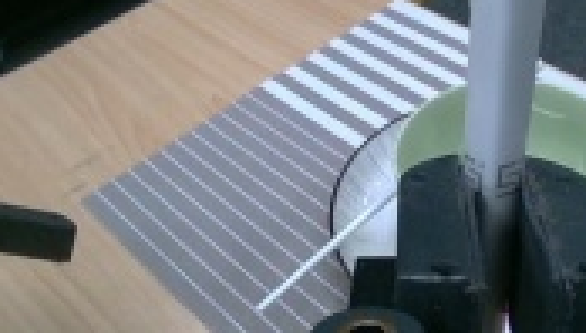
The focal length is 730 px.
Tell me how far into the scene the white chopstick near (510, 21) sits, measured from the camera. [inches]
3.3in
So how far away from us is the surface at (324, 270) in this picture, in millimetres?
424mm
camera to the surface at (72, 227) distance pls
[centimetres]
37.1cm
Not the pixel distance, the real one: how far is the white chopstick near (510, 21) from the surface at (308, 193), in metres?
0.391m
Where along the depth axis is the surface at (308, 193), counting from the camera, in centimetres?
47.2cm
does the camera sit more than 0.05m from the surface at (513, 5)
Yep
